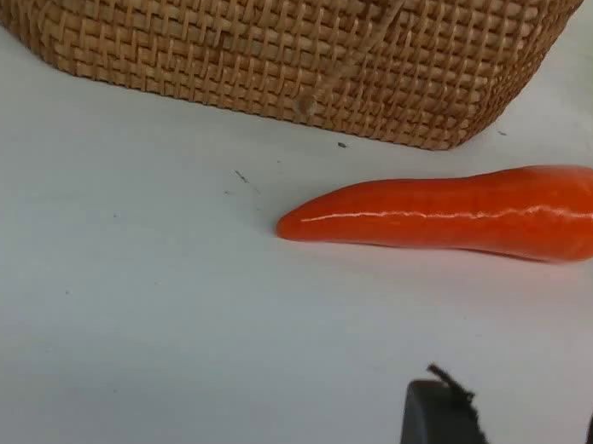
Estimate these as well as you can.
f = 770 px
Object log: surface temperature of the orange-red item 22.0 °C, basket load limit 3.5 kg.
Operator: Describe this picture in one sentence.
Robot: A shiny orange-red, tapered object that looks like a toy carrot or pepper lies on a white surface below a brown woven basket, with a dark gripper part at the bottom edge.
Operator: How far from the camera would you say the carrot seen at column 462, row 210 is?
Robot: Roughly 305mm.
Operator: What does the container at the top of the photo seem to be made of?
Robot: Woven wicker or rattan
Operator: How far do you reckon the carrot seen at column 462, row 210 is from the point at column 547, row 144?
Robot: Roughly 160mm.
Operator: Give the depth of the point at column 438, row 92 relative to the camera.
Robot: Roughly 333mm.
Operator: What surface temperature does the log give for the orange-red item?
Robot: 22.0 °C
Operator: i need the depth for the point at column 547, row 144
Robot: Roughly 442mm.
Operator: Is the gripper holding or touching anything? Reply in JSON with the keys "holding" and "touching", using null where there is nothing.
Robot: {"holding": null, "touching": null}
